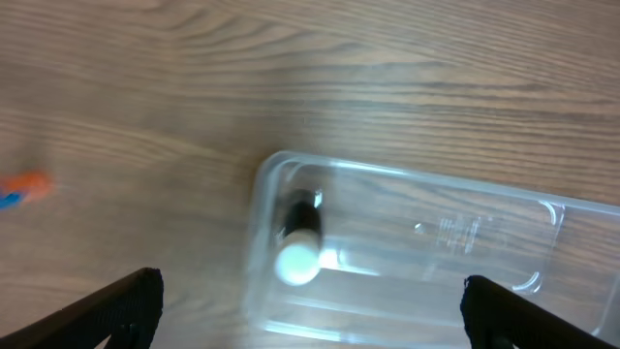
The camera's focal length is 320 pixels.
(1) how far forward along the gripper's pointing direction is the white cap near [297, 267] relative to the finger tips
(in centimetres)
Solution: 8.8 cm
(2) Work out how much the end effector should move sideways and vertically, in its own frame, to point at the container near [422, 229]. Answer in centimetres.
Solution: 11.5 cm right, 12.1 cm down
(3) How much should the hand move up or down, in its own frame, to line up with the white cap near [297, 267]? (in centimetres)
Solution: 7.3 cm down
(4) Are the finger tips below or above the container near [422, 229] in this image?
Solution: below
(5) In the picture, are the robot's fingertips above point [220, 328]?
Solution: yes
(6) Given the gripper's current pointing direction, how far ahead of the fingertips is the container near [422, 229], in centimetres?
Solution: 19.7 cm
